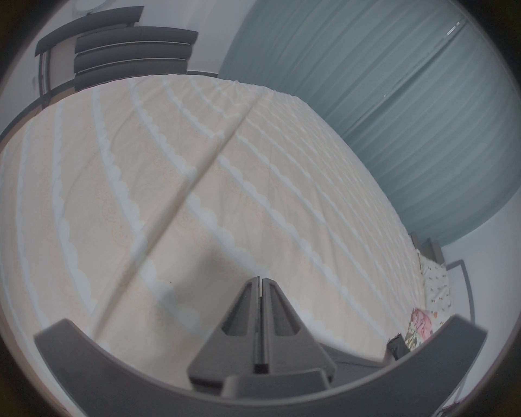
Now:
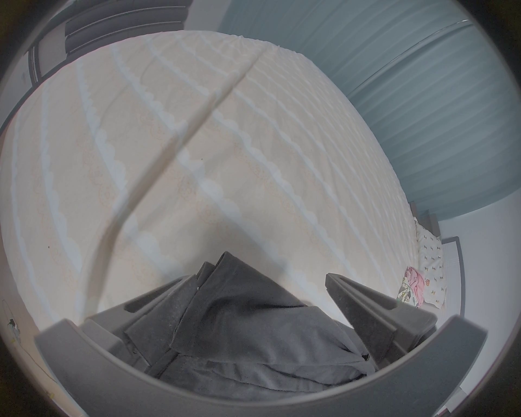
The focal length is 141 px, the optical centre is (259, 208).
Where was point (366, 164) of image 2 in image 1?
[367, 216]
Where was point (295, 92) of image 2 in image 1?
[291, 146]
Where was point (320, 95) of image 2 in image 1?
[317, 144]
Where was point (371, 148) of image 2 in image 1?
[370, 191]
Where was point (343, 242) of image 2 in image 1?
[342, 327]
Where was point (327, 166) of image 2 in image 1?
[326, 241]
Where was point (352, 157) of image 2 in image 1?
[353, 214]
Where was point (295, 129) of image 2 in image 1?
[290, 202]
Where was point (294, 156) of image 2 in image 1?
[287, 244]
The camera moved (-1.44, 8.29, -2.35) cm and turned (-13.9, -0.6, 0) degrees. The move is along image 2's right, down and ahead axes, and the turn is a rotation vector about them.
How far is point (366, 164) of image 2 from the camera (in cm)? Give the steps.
In image 1: (367, 216)
Lens distortion: too large to triangulate
Estimated depth ≈ 40.4 cm
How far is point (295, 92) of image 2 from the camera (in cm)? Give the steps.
In image 1: (291, 146)
Lens distortion: too large to triangulate
Estimated depth ≈ 30.3 cm
